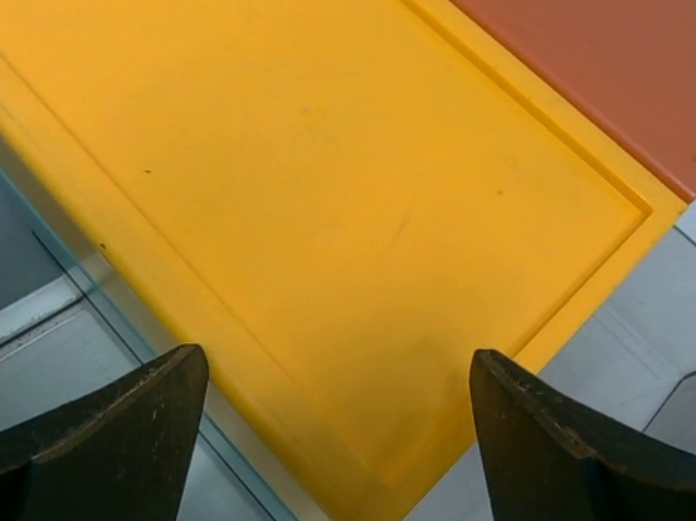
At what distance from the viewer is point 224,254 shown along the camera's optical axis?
167 mm

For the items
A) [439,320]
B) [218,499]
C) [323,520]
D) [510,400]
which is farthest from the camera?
[218,499]

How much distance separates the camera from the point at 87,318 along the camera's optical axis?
38.5 centimetres

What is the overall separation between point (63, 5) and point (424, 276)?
0.14m

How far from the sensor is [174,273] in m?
0.16

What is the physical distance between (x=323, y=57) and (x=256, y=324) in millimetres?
98

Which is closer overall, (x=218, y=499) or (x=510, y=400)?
(x=510, y=400)

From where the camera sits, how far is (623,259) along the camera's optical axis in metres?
0.19

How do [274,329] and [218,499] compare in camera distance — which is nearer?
[274,329]

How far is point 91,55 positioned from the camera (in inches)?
7.33

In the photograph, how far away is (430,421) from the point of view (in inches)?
6.23

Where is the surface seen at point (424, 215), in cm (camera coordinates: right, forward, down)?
(2.5, 18.7, -1.4)

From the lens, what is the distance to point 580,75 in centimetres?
22.2

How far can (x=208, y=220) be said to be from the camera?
0.559 ft

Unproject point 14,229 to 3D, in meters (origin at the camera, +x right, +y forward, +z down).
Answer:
(-0.192, 0.339, -0.018)

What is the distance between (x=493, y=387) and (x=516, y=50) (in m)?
0.15

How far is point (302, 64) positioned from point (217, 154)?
0.05 m

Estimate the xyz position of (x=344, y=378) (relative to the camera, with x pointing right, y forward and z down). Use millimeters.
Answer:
(-1, 160, 33)

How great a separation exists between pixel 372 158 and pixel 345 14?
0.06 metres

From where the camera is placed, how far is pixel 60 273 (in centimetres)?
39.2

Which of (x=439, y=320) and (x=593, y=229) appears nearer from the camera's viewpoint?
(x=439, y=320)

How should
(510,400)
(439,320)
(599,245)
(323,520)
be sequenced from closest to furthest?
(510,400)
(323,520)
(439,320)
(599,245)

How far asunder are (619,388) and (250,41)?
36.4 cm
